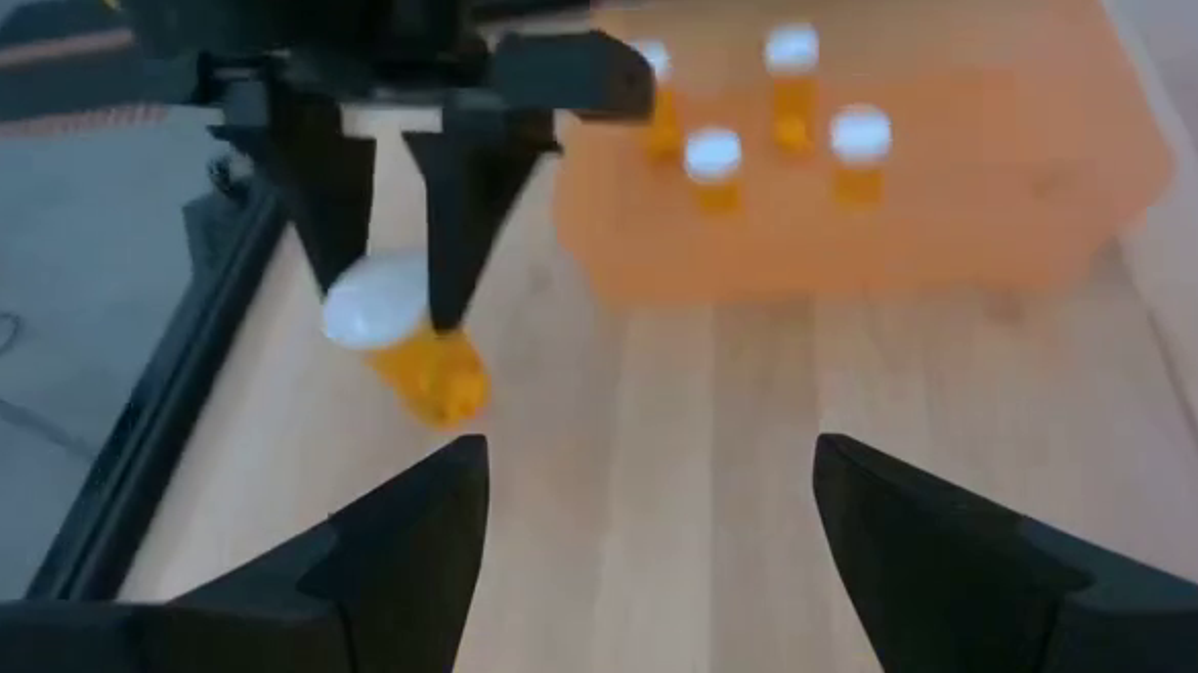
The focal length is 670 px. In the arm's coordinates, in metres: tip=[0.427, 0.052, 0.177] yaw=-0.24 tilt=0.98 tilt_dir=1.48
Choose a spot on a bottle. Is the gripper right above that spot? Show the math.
Bottle: at (429, 365)
Where the gripper would land: (732, 664)
Gap right in the picture: about -0.111 m
Gap up in the picture: about 0.113 m
Picture right, in the arm's axes = (cos(yaw), sin(yaw)) = (cos(-0.24), sin(-0.24)) = (0.971, -0.238)
Picture up, in the arm's axes = (-sin(yaw), cos(yaw)) = (0.238, 0.971)
Move = gap right * picture right + gap up * picture up = -0.111 * (0.971, -0.238) + 0.113 * (0.238, 0.971) = (-0.081, 0.136) m
Goal = tip + move = (0.427, 0.052) + (-0.081, 0.136) = (0.346, 0.188) m
Distance to move = sqrt((-0.081)^2 + 0.136^2) = 0.158 m
Lined up (within 0.02 m)? 0.158 >= 0.02, so no
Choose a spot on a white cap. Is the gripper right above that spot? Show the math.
White cap: at (377, 297)
Where the gripper would land: (732, 664)
Gap right in the picture: about -0.111 m
Gap up in the picture: about 0.114 m
Picture right, in the arm's axes = (cos(yaw), sin(yaw)) = (cos(-0.24), sin(-0.24)) = (0.971, -0.238)
Picture up, in the arm's axes = (-sin(yaw), cos(yaw)) = (0.238, 0.971)
Move = gap right * picture right + gap up * picture up = -0.111 * (0.971, -0.238) + 0.114 * (0.238, 0.971) = (-0.081, 0.137) m
Goal = tip + move = (0.427, 0.052) + (-0.081, 0.137) = (0.346, 0.189) m
Distance to move = sqrt((-0.081)^2 + 0.137^2) = 0.159 m
Lined up (within 0.02 m)? 0.159 >= 0.02, so no
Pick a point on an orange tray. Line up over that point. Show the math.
Orange tray: at (1029, 168)
Where the gripper would land: (732, 664)
Gap right in the picture: about 0.181 m
Gap up in the picture: about 0.225 m
Picture right, in the arm's axes = (cos(yaw), sin(yaw)) = (cos(-0.24), sin(-0.24)) = (0.971, -0.238)
Picture up, in the arm's axes = (-sin(yaw), cos(yaw)) = (0.238, 0.971)
Move = gap right * picture right + gap up * picture up = 0.181 * (0.971, -0.238) + 0.225 * (0.238, 0.971) = (0.229, 0.175) m
Goal = tip + move = (0.427, 0.052) + (0.229, 0.175) = (0.656, 0.227) m
Distance to move = sqrt(0.229^2 + 0.175^2) = 0.288 m
Already lined up (within 0.02 m)? 0.288 >= 0.02, so no
